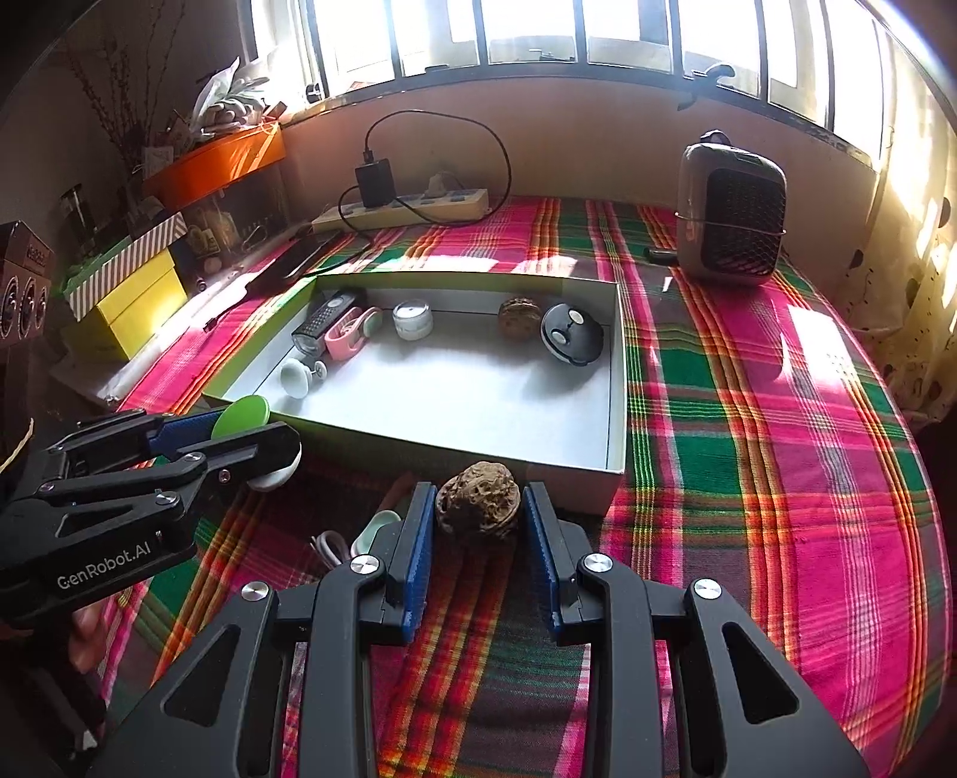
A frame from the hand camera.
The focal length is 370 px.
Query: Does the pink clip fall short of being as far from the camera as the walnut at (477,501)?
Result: No
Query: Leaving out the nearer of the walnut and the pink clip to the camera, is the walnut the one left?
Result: No
